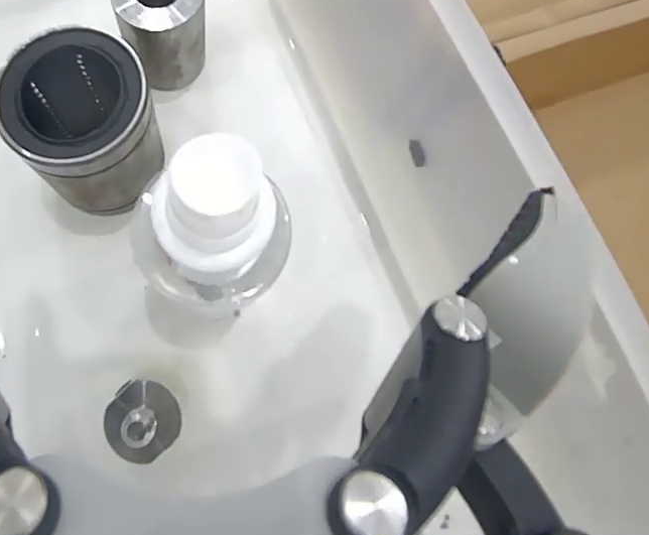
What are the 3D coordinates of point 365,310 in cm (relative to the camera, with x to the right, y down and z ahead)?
(1.5, 1.8, 22.0)

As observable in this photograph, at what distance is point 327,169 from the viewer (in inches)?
8.81

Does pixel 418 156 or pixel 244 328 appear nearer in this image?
pixel 418 156

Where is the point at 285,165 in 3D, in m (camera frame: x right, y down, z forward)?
(-0.019, -0.046, 0.220)

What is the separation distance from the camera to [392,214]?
0.214m

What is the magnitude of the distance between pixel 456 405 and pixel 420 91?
0.106 metres

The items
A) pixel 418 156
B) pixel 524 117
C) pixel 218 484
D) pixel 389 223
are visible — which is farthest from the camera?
pixel 389 223

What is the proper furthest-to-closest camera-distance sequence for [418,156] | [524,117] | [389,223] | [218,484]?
[389,223], [218,484], [418,156], [524,117]

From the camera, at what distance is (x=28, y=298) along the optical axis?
0.187 m

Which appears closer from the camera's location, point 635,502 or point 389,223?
point 635,502

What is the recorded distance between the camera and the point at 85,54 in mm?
142

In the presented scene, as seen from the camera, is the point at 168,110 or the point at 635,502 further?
the point at 168,110

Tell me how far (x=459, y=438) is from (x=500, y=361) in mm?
21

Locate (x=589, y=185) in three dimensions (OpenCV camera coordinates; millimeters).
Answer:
(120, -38, 244)

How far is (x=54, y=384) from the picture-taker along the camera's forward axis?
0.611 feet

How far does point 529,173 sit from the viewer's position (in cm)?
13.0

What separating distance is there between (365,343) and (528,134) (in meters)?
0.115

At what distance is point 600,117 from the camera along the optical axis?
251 millimetres

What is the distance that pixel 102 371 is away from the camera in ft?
0.627

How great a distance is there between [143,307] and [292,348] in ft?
0.212

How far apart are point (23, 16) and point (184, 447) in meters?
0.215

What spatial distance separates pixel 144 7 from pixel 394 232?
0.460ft

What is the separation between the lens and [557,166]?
0.130 meters
